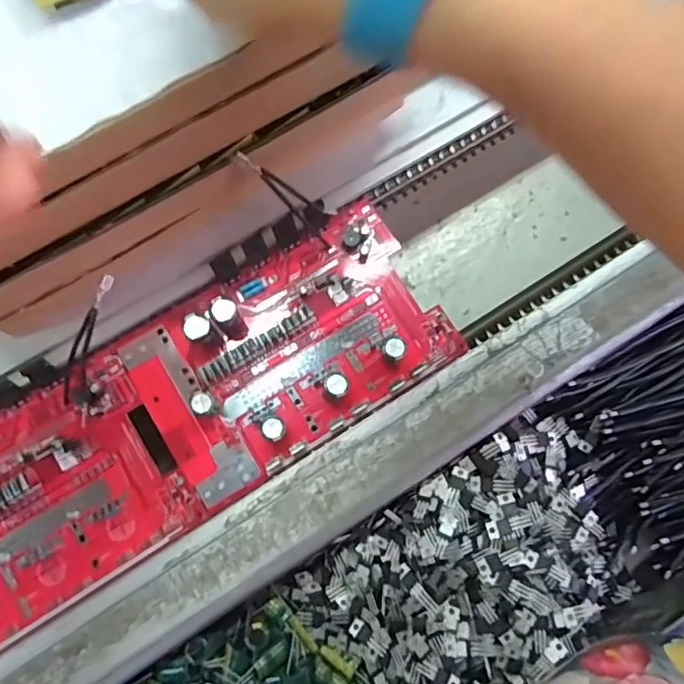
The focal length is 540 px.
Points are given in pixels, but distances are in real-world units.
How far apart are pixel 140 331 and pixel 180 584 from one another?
0.160 metres

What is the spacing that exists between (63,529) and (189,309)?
157mm

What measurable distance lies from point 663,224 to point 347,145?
0.216 m

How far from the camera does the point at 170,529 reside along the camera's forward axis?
338mm

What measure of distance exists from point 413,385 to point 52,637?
0.856 feet

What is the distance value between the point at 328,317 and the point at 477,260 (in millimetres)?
186

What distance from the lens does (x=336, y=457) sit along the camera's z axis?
342 millimetres

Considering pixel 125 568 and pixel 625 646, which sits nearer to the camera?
pixel 625 646

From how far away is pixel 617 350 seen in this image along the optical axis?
1.214ft

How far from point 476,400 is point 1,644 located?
322 millimetres

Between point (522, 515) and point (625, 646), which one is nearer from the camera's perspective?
point (625, 646)

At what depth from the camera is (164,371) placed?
35.8 centimetres

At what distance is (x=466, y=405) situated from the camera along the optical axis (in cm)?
34.8

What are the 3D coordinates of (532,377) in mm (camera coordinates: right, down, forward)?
(124, 23, 353)

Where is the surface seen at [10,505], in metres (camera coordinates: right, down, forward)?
(-0.202, 0.099, 0.331)

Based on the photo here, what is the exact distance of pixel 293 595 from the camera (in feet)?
1.190

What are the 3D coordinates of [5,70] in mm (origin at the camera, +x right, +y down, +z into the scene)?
(-151, -122, 243)

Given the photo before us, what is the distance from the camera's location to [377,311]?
37.1 centimetres

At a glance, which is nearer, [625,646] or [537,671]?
[625,646]

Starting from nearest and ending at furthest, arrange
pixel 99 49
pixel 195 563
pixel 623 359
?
pixel 99 49 < pixel 195 563 < pixel 623 359

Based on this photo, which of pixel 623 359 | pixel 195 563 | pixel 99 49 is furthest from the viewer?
pixel 623 359

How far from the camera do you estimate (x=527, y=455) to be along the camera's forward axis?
1.219ft

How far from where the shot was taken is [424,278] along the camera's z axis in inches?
18.96
